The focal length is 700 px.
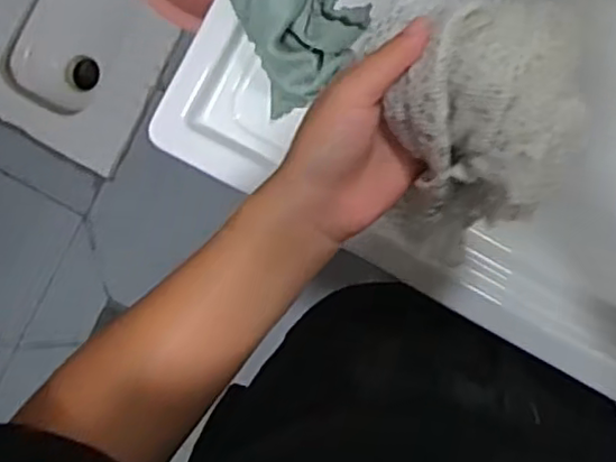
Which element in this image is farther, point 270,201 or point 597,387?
point 597,387

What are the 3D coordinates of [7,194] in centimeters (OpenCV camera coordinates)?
(-56.0, -8.4, 152.5)

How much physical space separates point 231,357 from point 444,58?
0.619ft

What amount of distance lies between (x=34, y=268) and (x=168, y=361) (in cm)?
125.0

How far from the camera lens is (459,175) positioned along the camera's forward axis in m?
0.35

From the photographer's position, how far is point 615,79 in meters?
0.67

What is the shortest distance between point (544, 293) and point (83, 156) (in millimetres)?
1145

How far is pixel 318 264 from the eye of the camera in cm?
38.3

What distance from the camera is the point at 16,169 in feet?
5.06

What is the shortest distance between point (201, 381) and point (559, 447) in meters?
0.25

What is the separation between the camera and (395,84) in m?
0.35

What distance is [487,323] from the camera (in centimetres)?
58.5

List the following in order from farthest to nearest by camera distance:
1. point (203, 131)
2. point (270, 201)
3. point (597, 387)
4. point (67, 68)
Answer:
point (67, 68) → point (203, 131) → point (597, 387) → point (270, 201)

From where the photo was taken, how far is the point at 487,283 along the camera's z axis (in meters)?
0.58

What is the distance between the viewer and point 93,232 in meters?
1.56

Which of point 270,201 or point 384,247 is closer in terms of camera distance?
point 270,201

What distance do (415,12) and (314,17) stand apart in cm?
24.8

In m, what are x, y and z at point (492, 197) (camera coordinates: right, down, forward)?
(0.098, -0.016, 0.363)

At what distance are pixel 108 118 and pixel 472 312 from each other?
1.12 m

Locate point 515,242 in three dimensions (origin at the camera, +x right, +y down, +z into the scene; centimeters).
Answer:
(17.7, 1.2, 58.3)

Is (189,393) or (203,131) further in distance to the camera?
(203,131)

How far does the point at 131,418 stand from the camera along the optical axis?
37.2 cm

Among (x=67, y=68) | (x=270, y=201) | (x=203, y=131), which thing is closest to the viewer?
(x=270, y=201)
